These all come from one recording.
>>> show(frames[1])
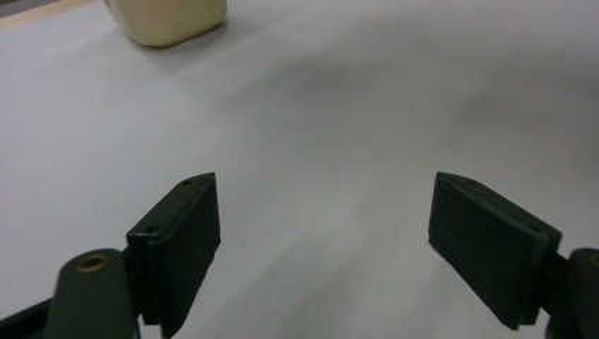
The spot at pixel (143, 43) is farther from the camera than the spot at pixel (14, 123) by 0.042 meters.
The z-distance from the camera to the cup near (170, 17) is 0.228 meters.
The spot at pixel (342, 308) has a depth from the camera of 0.123 meters.
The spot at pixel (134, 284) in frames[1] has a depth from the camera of 0.064 meters.
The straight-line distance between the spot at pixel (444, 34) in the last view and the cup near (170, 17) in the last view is 0.219 meters.
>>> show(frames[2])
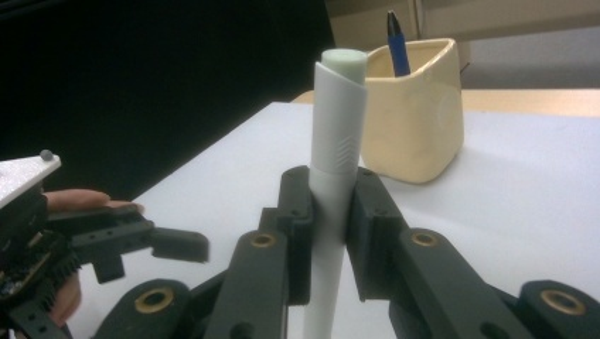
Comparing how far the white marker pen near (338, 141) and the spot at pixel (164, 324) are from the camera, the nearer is the spot at pixel (164, 324).
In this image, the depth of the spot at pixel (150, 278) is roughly 0.320 meters.
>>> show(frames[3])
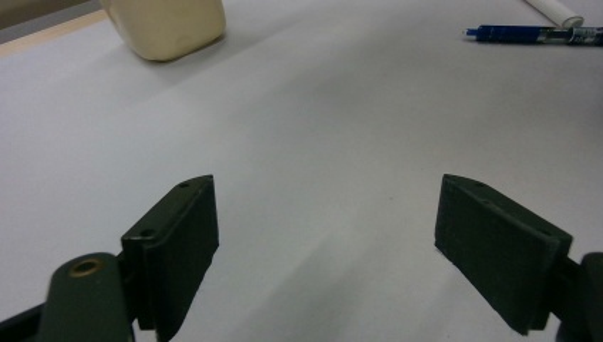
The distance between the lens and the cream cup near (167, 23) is 0.238 meters.
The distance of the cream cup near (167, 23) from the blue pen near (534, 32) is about 0.293 meters.
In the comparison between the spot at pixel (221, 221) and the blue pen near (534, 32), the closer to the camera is the spot at pixel (221, 221).
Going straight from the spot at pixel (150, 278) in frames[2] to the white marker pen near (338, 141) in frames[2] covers 0.316 meters.
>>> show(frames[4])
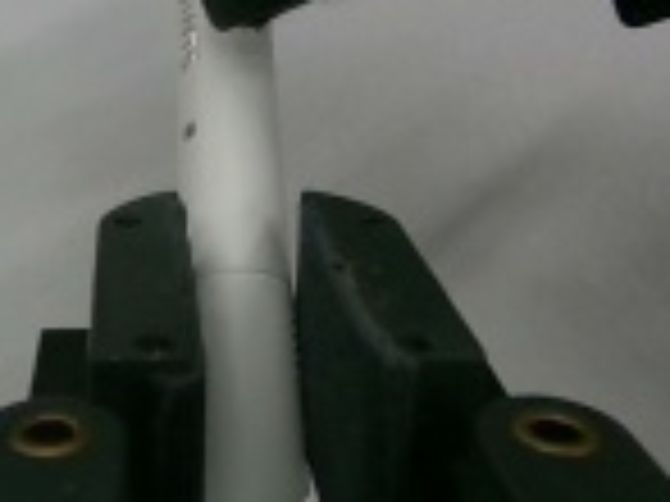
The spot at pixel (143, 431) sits 0.073 meters from the camera.
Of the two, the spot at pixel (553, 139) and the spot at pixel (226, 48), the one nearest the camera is the spot at pixel (226, 48).
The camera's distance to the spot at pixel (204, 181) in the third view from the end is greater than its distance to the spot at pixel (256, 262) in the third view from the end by 0.392 meters.
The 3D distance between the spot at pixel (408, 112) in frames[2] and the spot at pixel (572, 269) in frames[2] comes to 0.148 meters.
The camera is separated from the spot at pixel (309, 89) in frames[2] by 1.529 meters.
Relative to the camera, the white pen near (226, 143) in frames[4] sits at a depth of 0.110 meters.
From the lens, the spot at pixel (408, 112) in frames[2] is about 0.247 meters away.
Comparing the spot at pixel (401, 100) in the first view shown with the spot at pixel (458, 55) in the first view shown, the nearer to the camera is the spot at pixel (401, 100) in the first view shown.
